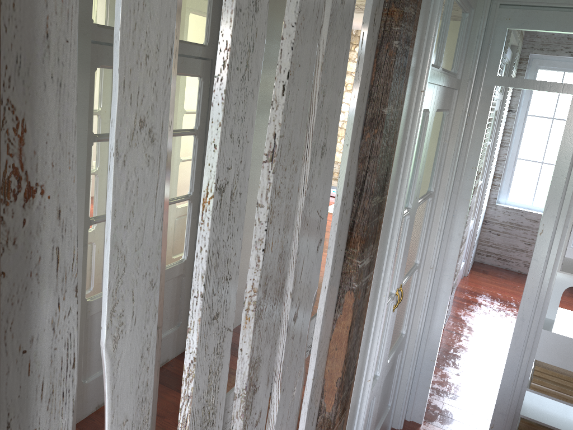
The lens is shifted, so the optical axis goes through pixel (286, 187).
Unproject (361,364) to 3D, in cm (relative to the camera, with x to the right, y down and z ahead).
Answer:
(27, 63, 176)

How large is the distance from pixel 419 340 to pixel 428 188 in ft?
3.20

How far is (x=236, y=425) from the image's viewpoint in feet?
3.43

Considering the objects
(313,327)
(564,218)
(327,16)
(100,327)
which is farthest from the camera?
(100,327)

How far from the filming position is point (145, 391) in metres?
0.72

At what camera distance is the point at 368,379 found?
73.1 inches

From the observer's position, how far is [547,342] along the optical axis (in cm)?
276

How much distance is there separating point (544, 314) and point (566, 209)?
0.61m

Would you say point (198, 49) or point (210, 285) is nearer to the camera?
point (210, 285)

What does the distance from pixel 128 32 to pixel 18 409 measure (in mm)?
419

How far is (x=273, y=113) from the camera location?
0.91 metres

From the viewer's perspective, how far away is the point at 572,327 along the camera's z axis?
283 cm

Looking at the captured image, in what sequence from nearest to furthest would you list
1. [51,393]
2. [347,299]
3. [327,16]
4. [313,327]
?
[51,393], [327,16], [313,327], [347,299]

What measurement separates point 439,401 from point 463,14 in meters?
2.54

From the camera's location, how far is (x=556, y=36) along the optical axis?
2.57m

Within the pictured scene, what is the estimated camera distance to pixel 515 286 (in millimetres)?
5779

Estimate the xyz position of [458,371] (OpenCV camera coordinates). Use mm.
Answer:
(1330, 1423, 3830)

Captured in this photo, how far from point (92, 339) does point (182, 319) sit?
32.3 inches

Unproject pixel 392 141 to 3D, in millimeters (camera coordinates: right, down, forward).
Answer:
(319, -136, 1492)

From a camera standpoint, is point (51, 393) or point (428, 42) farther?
point (428, 42)

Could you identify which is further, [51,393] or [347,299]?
[347,299]

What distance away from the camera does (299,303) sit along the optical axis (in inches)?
47.3

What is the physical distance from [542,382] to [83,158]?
2.70 metres
